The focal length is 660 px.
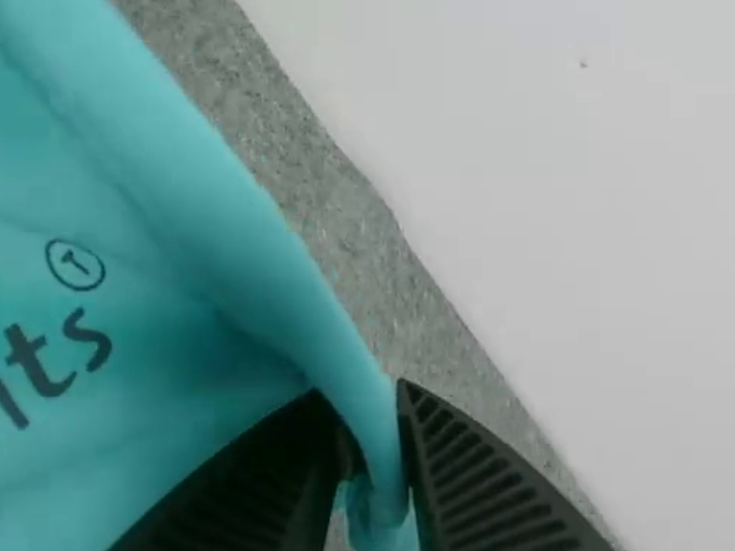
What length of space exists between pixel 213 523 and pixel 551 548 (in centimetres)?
4.3

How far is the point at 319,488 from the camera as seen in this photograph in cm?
10.3

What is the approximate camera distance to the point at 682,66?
265 millimetres

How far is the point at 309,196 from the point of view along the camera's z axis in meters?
0.323

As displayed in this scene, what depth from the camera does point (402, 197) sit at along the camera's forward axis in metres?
0.362

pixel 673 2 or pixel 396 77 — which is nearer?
pixel 673 2

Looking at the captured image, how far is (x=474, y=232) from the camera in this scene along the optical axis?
35.9 centimetres

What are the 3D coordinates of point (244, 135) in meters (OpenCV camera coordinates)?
(-0.055, -0.062, 0.300)

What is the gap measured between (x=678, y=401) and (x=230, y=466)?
33.4 cm

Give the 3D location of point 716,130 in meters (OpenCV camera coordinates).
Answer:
(0.149, -0.062, 0.273)

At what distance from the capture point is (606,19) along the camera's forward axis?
0.882 ft

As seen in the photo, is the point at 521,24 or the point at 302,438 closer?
the point at 302,438

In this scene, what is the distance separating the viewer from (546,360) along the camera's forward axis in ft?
1.272

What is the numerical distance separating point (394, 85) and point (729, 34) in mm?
149

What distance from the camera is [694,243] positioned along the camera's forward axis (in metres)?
0.308

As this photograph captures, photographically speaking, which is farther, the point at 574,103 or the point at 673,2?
the point at 574,103

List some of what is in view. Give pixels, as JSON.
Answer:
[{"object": "teal shirt", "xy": [65, 196]}]

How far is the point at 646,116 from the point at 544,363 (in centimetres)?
16.3
